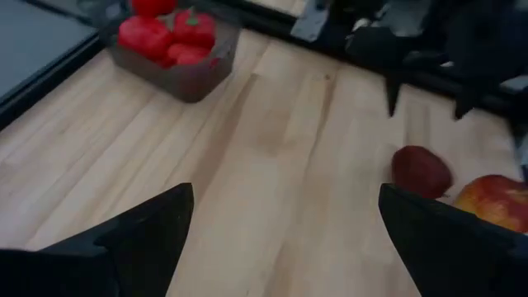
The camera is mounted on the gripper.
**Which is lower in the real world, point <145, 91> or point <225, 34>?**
Of point <145, 91> and point <225, 34>, point <145, 91> is lower.

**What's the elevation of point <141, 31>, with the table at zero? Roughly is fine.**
Point <141, 31> is 70 mm above the table.

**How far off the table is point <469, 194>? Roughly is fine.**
Point <469, 194> is 57 mm above the table.

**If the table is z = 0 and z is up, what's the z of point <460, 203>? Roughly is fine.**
Relative to the table, the height of point <460, 203> is 42 mm.

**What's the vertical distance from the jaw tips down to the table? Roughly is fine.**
The fingertips are 216 mm off the table.

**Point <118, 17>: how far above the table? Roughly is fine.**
Relative to the table, the height of point <118, 17> is 60 mm.

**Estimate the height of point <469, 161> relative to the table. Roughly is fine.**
Point <469, 161> is 0 mm above the table.

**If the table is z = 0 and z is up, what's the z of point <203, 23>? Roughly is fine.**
Measured up from the table, point <203, 23> is at 75 mm.

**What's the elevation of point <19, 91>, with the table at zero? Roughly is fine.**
Measured up from the table, point <19, 91> is at 17 mm.

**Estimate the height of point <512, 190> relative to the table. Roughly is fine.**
Relative to the table, the height of point <512, 190> is 80 mm.

